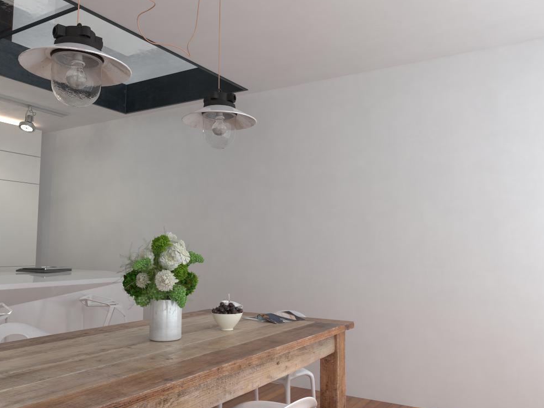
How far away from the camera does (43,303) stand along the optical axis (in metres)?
3.48

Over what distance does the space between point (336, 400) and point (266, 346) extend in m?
0.77

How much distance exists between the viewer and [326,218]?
12.9 feet

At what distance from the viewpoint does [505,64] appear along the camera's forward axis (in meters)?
3.33

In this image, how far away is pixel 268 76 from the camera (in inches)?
156

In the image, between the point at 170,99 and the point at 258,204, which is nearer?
the point at 258,204

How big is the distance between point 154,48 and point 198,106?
29.5 inches

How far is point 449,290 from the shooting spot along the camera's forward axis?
3.40m

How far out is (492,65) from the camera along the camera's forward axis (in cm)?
338

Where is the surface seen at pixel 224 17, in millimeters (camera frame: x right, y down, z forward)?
(-290, -1130, 2960)

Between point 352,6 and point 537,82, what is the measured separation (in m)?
1.39

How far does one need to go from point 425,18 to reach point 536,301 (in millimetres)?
1908

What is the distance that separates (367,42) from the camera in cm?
330

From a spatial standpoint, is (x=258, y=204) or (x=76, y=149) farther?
(x=76, y=149)

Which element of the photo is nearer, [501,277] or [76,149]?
[501,277]

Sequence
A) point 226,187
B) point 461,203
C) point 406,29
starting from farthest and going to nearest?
point 226,187
point 461,203
point 406,29

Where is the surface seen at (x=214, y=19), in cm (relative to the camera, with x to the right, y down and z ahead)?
(-35, -113, 298)

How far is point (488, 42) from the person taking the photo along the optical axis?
10.8 ft

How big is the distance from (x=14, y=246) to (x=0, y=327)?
3.03 metres

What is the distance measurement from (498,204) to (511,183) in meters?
0.16

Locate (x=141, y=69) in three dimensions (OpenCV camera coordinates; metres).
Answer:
(-1.25, -1.28, 4.64)

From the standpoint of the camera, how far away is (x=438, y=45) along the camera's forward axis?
3361 millimetres

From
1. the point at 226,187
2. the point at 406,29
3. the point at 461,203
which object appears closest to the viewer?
the point at 406,29
